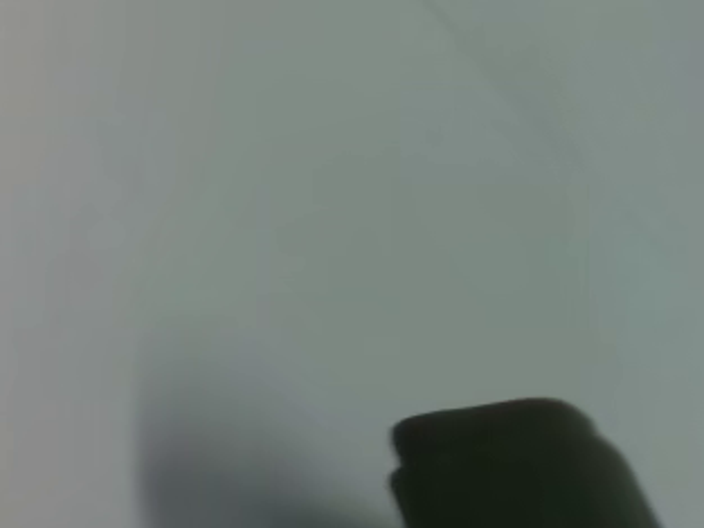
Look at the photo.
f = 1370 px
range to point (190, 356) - 23.3 cm
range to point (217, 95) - 27.7 cm
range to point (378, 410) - 28.0 cm
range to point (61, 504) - 19.4 cm
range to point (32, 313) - 20.5 cm
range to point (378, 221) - 31.6 cm
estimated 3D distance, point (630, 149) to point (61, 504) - 37.4 cm
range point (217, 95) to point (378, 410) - 7.2 cm
